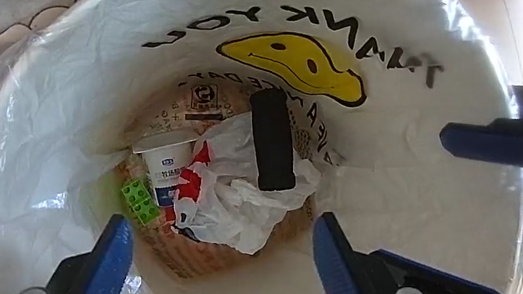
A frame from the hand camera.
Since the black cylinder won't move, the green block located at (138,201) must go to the right in the image to meet it.
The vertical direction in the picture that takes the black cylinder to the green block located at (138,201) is down.
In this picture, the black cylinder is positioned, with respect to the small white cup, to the right.
